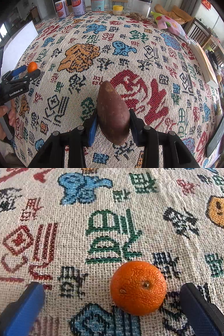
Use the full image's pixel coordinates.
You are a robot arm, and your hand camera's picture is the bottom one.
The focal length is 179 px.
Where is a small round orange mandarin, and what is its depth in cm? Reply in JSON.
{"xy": [137, 288], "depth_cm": 9.2}
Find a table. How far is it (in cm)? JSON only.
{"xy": [170, 183], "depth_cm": 18.1}
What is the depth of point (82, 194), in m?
0.173
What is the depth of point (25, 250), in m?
0.133
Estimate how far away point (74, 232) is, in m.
0.144
